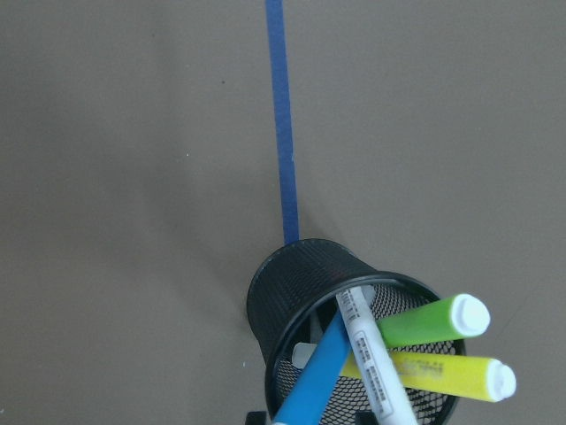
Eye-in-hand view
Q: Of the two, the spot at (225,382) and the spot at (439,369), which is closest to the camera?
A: the spot at (439,369)
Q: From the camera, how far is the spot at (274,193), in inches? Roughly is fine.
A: roughly 10 inches
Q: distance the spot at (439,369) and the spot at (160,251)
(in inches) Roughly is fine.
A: roughly 6 inches
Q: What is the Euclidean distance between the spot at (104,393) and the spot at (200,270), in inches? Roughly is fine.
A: roughly 4 inches
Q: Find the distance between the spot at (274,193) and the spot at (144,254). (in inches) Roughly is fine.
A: roughly 3 inches
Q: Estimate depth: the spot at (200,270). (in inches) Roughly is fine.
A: roughly 10 inches
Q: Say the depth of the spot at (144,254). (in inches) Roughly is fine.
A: roughly 10 inches
